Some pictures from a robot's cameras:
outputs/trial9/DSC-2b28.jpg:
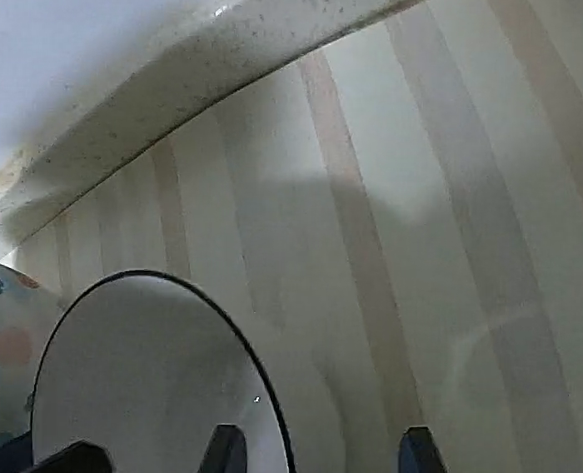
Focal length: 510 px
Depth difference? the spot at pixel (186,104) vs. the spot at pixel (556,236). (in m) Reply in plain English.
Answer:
The offset in depth of the spot at pixel (186,104) relative to the spot at pixel (556,236) is 0.081m.
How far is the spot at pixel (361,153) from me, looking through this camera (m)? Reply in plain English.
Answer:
The spot at pixel (361,153) sits 0.171m from the camera.
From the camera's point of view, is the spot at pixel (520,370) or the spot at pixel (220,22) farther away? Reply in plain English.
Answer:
Out of the spot at pixel (220,22) and the spot at pixel (520,370), the one further from the camera is the spot at pixel (220,22).
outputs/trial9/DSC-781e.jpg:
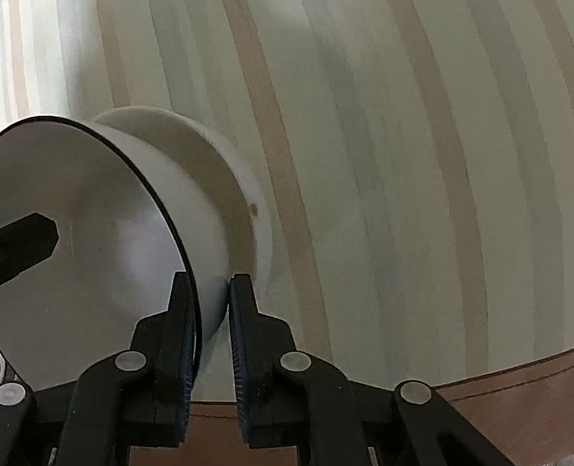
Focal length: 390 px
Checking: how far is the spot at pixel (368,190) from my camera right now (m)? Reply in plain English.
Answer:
As far as I can tell, the spot at pixel (368,190) is 0.181m from the camera.
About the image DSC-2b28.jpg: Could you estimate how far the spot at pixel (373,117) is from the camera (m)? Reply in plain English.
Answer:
Looking through the camera, the spot at pixel (373,117) is about 0.171m away.
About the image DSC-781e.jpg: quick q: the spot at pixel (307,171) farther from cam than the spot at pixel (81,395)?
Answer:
yep
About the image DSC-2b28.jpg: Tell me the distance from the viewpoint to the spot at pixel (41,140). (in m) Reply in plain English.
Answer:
The z-distance from the camera to the spot at pixel (41,140) is 0.217m.
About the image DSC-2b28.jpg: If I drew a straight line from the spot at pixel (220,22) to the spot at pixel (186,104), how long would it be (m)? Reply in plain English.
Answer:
The distance of the spot at pixel (220,22) from the spot at pixel (186,104) is about 0.046m.
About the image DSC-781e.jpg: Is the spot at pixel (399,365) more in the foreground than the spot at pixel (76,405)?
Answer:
nope
